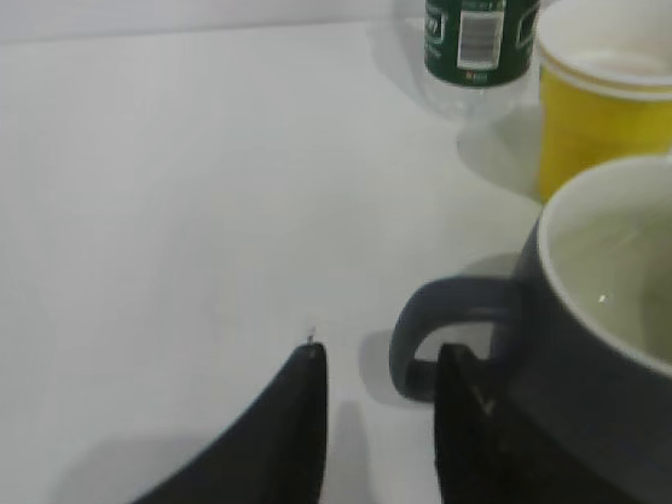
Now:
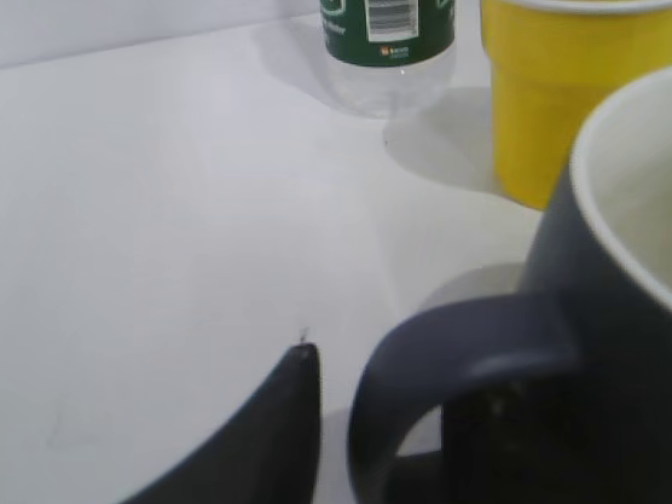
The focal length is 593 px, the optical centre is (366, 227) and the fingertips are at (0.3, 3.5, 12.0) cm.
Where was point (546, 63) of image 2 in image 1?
[578, 121]
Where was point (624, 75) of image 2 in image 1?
[634, 139]
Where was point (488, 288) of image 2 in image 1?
[495, 270]
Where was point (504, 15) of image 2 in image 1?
[554, 84]
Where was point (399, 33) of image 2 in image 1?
[482, 64]
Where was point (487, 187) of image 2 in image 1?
[529, 193]
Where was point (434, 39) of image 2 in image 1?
[509, 71]
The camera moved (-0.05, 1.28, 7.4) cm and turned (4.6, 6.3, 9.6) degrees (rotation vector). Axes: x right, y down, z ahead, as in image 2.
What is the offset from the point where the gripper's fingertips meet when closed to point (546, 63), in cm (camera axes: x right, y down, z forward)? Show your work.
Same point in image 1: (578, 121)
Lens distortion: small
Corrected for the turn = (578, 121) rotated by (-4.6, -6.3, -9.6) degrees = (489, 145)
Shift in y = 145 - 63 = 82 px
Pixels from centre = 145 - 227 = -82 px
Depth = (focal length * move down - pixels from centre * move ahead) / shift = (593 * 1.28 - (-82) * 7.4) / 82 = (759.04 - (-606.8)) / 82 = 1365.84 / 82 = 16.7 cm
Right of the camera = (x - centre x) * depth / focal length = (546 - 366) * 16.7 / 593 = 5.1 cm
Down from the camera = (y - centre y) * depth / focal length = (63 - 227) * 16.7 / 593 = -4.6 cm
Offset = (right, down, depth) - fingertips = (5.1, -4.6, 16.7) - (0.3, 3.5, 12.0) = (4.8, -8.1, 4.7) cm
Is that point where the fingertips would close? no
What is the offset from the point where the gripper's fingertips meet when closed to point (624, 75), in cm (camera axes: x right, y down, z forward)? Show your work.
Same point in image 1: (634, 139)
Lens distortion: small
Corrected for the turn = (634, 139) rotated by (-4.6, -6.3, -9.6) degrees = (543, 154)
Shift in x = 543 - 624 = -81 px
Pixels from centre = 543 - 366 = 177 px
Depth = (focal length * move right - pixels from centre * move ahead) / shift = (593 * (-0.05) - 177 * 7.4) / (-81) = (-29.65 - 1309.8) / (-81) = -1339.45 / (-81) = 16.5 cm
Right of the camera = (x - centre x) * depth / focal length = (624 - 366) * 16.5 / 593 = 7.2 cm
Down from the camera = (y - centre y) * depth / focal length = (75 - 227) * 16.5 / 593 = -4.2 cm
Offset = (right, down, depth) - fingertips = (7.2, -4.2, 16.5) - (0.3, 3.5, 12.0) = (6.9, -7.7, 4.5) cm
Is that point where the fingertips would close? no
